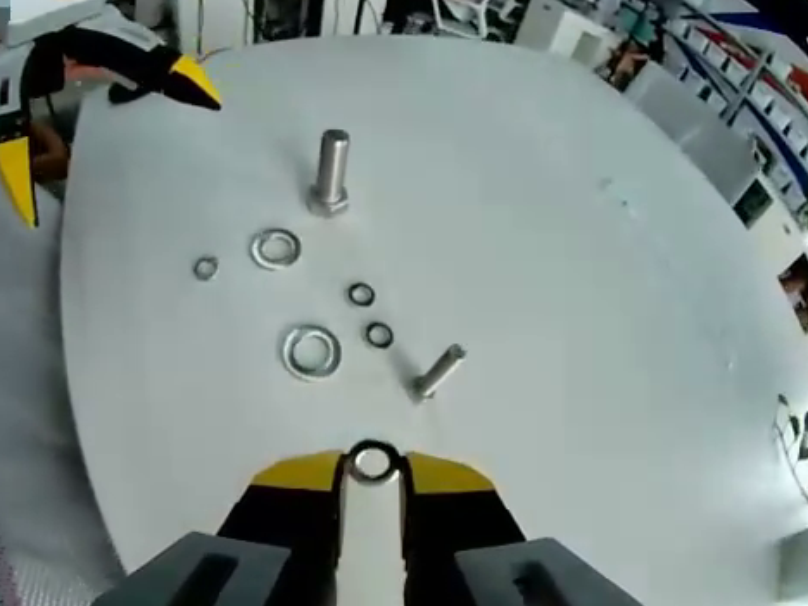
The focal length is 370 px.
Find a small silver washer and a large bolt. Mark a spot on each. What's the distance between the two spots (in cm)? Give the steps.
Small silver washer: at (306, 373), depth ≈ 20.7 cm
Large bolt: at (327, 201), depth ≈ 26.5 cm
Offset in the image plane ≈ 11.5 cm
Depth offset = 26.5 − 20.7 = 5.8 cm
Total distance = √(offset in the image plane² + depth offset²) = √(11.5² + 5.8²) = 12.9 cm
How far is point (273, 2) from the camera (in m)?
1.927
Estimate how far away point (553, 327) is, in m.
0.249
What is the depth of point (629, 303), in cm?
27.7
